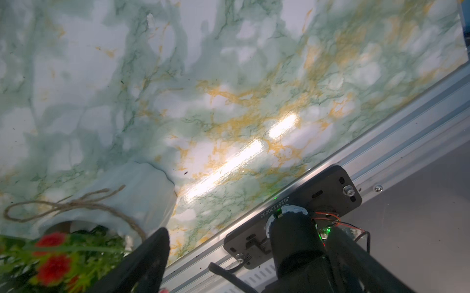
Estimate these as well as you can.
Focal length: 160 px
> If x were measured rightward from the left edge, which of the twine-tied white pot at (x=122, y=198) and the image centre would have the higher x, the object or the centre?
The centre
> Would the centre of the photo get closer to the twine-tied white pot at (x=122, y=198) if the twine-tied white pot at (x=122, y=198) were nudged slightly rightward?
Yes
